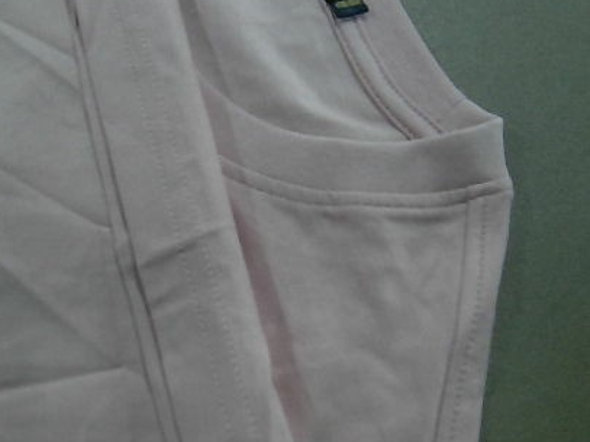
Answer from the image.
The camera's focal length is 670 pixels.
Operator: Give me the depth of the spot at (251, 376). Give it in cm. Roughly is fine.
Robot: 17 cm
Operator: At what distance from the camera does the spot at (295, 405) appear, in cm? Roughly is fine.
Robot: 17 cm
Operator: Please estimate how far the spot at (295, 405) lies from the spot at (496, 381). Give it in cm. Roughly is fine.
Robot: 5 cm
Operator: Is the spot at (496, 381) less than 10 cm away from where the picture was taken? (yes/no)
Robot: no
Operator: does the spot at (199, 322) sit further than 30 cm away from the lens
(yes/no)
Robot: no
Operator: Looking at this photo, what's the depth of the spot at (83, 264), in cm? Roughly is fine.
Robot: 18 cm
